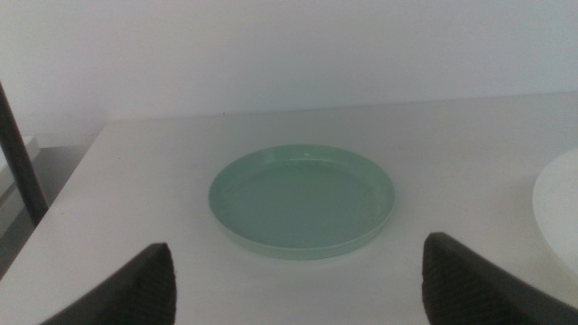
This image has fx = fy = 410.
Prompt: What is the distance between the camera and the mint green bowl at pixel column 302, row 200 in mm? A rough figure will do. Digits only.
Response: 420

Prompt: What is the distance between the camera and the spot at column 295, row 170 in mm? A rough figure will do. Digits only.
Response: 473

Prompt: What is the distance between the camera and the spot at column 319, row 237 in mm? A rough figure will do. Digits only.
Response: 367

